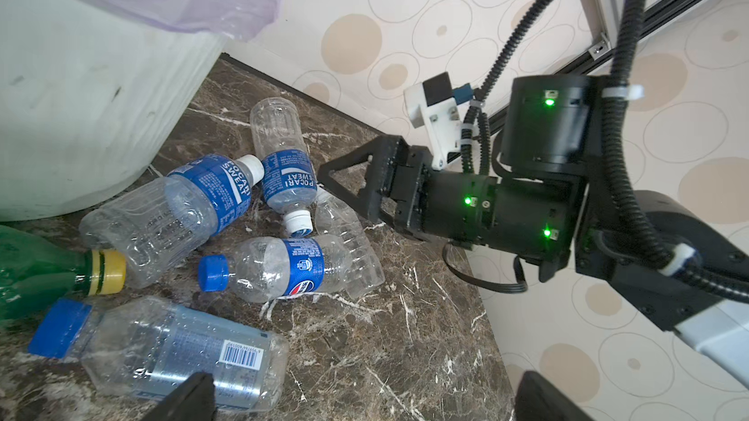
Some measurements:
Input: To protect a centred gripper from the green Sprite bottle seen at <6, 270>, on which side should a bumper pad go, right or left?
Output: left
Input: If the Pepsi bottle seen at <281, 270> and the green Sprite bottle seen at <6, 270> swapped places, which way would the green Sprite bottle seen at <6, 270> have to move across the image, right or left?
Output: right
